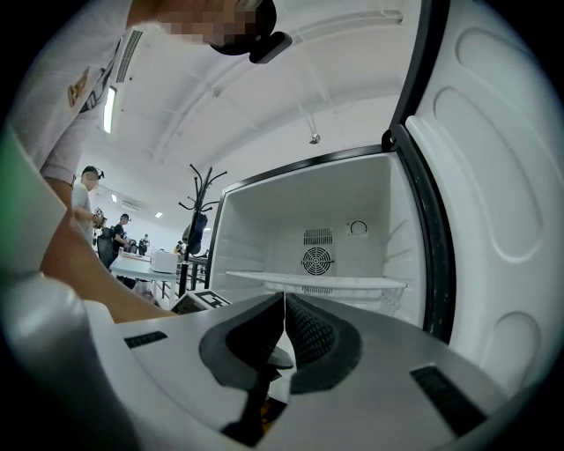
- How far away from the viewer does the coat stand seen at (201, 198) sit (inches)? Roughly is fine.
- 40 in
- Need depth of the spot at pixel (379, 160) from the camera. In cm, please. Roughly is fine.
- 18 cm
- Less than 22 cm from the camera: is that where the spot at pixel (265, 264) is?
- No
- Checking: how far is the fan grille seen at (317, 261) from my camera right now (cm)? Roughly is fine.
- 39 cm
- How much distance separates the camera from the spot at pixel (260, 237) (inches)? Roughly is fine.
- 18 in
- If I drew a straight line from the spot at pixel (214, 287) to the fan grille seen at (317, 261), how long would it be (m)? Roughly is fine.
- 0.29 m
